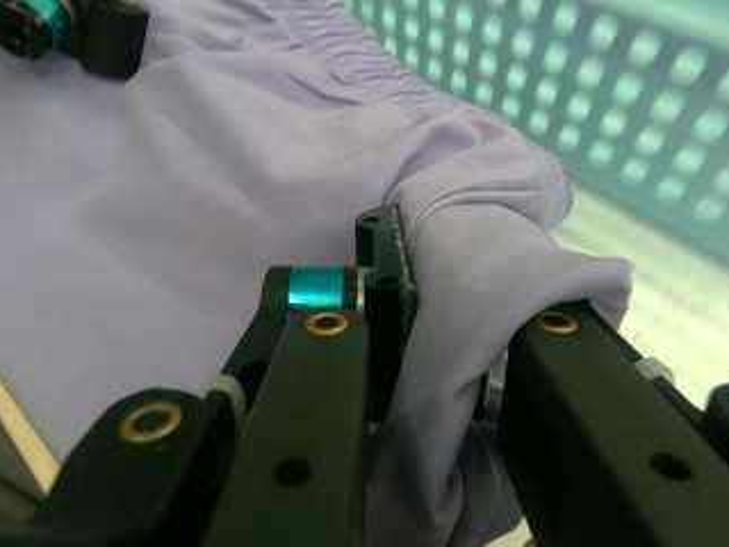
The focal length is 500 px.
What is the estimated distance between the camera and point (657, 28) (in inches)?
6.03

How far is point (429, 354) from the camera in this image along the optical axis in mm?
77

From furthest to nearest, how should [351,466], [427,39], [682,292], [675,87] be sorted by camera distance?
[427,39] > [682,292] > [675,87] > [351,466]

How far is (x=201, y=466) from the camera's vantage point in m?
0.051

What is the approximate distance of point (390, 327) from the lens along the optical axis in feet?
0.272

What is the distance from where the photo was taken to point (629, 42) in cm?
16.2

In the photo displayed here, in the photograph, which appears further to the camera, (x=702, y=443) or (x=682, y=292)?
(x=682, y=292)

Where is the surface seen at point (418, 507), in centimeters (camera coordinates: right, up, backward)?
(0.8, -3.7, -7.8)

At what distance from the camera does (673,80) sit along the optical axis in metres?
0.160

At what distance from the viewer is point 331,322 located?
0.230 ft

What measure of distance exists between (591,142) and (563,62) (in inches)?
1.34

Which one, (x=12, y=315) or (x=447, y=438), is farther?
(x=12, y=315)

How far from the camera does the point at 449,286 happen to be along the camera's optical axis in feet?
0.257

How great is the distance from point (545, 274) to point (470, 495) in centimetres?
3.9

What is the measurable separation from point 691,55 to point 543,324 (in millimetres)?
135

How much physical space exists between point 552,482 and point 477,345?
0.020 metres

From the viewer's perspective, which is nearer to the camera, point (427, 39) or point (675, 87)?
point (675, 87)

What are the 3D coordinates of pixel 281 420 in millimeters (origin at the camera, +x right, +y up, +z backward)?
(-9, -16, -52)

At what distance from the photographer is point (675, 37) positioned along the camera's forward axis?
15.1cm

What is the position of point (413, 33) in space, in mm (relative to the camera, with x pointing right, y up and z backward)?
(23, 112, -230)

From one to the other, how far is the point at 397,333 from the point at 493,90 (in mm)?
170

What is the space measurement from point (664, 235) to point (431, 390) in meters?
0.176

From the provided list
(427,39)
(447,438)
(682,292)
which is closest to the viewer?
(447,438)
